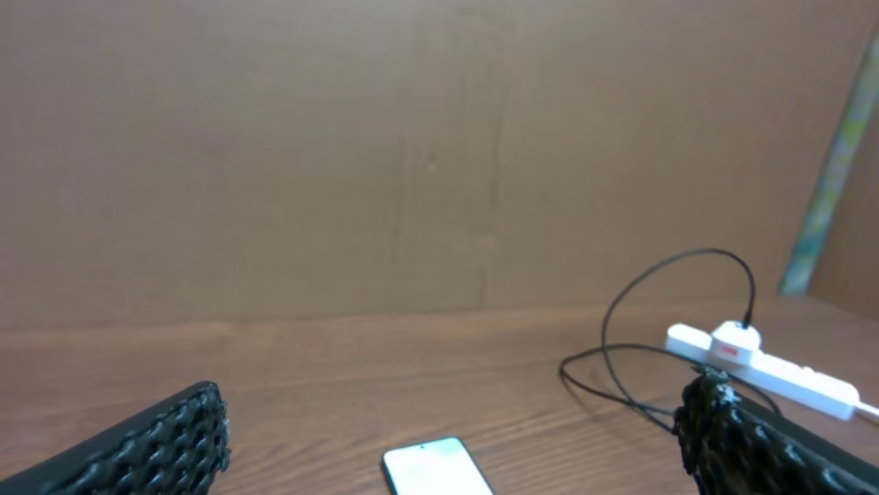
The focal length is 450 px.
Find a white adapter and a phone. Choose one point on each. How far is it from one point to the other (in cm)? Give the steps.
White adapter: at (724, 349), depth: about 56.9 cm
Phone: at (429, 468), depth: about 37.4 cm
Gap in the image plane: about 37.9 cm
Depth gap = 56.9 - 37.4 = 19.5 cm
Total distance = sqrt(gap in the image plane^2 + depth gap^2) = sqrt(37.9^2 + 19.5^2) = 42.6 cm
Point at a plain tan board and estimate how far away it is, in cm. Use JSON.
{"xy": [331, 157], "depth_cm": 59.0}
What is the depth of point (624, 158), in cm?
72.7
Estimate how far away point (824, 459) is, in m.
0.062
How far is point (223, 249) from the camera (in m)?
0.580
